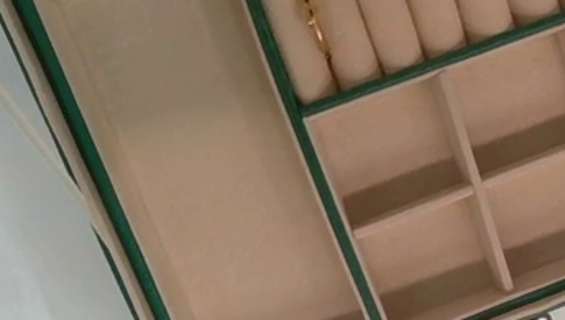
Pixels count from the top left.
Could you estimate how far the dark green box at x=168, y=153 is from the camera, in inches? Digits only. -> 10.1
how far apart the spot at x=329, y=156 and the dark green box at x=168, y=153
Measure in inches. Digits only. -> 2.2
Estimate how far from the lens the spot at x=284, y=76 is. Measure in inches. Digits only. -> 9.3
I need to know: is the spot at x=188, y=10 over 20 inches from the camera? -> nope
What's the depth to the spot at x=406, y=58, in inches? Digits only. -> 9.3
What is the distance between the camera and the spot at x=260, y=319, in inches? Digits only. -> 9.9
How long would a straight line from the spot at x=260, y=319 to the spot at x=188, y=10 be, in inches? Digits only. -> 4.3
